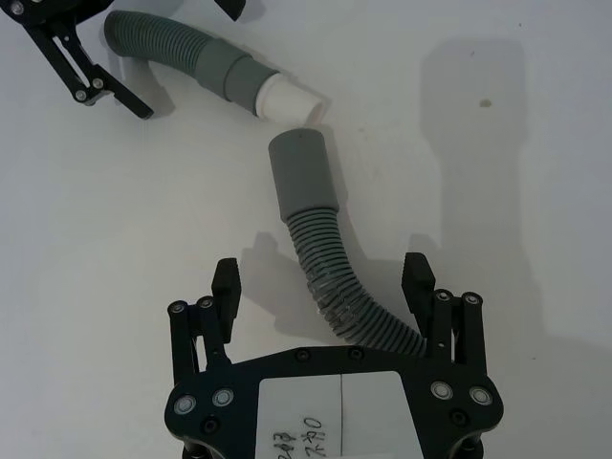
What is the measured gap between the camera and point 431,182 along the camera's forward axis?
0.191m

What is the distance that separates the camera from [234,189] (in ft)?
0.657

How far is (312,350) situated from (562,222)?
5.46 inches

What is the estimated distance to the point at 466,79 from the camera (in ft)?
0.645

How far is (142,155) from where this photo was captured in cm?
21.8

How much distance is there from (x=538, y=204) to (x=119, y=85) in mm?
223

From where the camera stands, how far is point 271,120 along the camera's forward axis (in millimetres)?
203

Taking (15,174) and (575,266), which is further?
(15,174)

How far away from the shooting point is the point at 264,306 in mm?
188

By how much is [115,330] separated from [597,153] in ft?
0.860

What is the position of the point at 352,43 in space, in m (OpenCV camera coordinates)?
(0.025, -0.106, 0.212)

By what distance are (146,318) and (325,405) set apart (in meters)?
0.135

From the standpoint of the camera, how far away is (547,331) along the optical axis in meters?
0.168

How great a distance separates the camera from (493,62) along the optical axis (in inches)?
7.69

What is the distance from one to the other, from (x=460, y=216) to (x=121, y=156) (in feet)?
0.632

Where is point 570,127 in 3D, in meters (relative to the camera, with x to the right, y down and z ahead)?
(0.129, -0.050, 0.182)

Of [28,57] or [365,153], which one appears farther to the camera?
[28,57]

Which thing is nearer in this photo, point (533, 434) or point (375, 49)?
point (533, 434)

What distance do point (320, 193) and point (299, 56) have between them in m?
0.092

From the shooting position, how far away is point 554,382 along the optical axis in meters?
0.163

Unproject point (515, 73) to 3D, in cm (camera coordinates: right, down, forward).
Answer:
(10.7, -8.1, 19.2)
